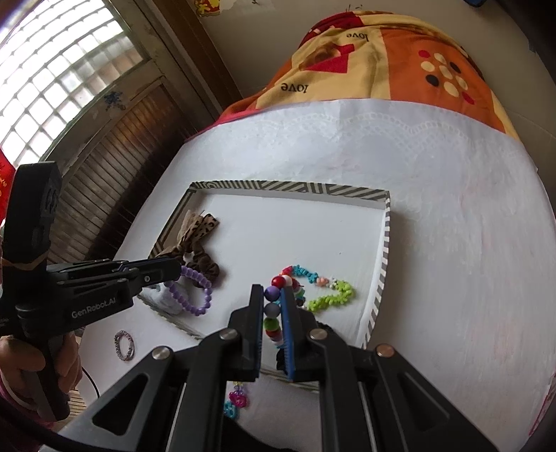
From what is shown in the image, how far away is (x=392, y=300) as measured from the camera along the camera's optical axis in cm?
20.2

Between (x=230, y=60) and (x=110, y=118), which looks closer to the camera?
(x=110, y=118)

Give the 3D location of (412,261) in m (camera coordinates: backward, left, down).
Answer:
(-0.215, -0.157, 0.039)

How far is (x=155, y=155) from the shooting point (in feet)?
1.865

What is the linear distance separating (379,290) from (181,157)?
1.713 ft

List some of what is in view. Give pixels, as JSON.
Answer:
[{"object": "small hair ring", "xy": [124, 345]}, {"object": "purple bead bracelet", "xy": [195, 292]}, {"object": "multicoloured bead bracelet", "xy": [271, 313]}]

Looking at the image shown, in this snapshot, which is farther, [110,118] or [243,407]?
[110,118]

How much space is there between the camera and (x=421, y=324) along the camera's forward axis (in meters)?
0.175

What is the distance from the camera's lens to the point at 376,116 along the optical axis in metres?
0.279

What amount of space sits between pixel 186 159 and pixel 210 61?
1.415 feet

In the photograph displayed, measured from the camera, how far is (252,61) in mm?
590

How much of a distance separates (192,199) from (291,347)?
0.362 m

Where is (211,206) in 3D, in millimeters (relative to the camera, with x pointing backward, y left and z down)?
(-372, 118, -36)

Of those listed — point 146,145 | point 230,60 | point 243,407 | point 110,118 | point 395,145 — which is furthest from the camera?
point 230,60

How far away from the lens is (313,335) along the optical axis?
0.252ft

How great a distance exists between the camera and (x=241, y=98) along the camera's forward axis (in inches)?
29.43

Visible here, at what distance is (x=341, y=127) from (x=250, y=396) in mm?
383

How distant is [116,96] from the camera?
0.385m
